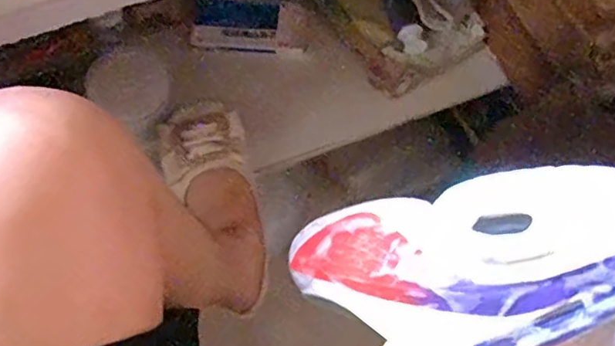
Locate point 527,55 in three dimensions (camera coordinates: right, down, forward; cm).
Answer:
(28.0, -15.0, 78.7)

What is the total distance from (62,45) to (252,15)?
0.240m

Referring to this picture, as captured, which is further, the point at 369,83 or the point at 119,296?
the point at 369,83

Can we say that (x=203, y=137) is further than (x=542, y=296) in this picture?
Yes

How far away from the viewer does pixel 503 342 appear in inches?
9.82

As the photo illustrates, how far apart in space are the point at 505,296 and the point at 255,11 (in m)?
0.607

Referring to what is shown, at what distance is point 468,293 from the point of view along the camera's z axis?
251mm

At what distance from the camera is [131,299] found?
12.01 inches

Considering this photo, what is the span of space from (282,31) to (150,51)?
0.571 ft

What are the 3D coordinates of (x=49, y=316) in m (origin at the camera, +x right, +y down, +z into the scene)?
(-0.116, 0.064, 0.271)

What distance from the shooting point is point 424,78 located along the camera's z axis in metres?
0.809

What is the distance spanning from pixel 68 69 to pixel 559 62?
59.6 centimetres

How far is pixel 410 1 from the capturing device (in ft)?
2.595

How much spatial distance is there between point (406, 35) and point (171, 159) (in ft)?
1.107

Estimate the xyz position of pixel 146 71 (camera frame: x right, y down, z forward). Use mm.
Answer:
(-199, -126, 739)

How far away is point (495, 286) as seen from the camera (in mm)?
242

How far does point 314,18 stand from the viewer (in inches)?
31.23

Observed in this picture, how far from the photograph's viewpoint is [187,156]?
0.671 metres

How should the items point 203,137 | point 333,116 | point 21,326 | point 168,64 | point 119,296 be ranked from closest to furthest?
point 21,326 < point 119,296 < point 203,137 < point 168,64 < point 333,116

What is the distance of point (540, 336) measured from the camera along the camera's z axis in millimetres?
237

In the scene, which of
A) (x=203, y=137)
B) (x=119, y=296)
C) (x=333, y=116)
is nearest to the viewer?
(x=119, y=296)

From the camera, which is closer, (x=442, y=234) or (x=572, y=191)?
(x=572, y=191)
